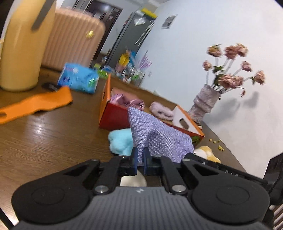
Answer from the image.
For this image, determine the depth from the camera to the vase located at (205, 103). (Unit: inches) I'd estimate 28.5 inches.
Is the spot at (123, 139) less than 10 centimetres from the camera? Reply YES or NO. NO.
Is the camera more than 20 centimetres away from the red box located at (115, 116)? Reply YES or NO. YES.
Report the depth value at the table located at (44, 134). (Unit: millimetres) The camera is 194 millimetres from the table located at (44, 134).
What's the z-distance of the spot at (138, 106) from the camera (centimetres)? 42.0 centimetres.
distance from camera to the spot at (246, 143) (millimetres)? It's about 618 millimetres away.
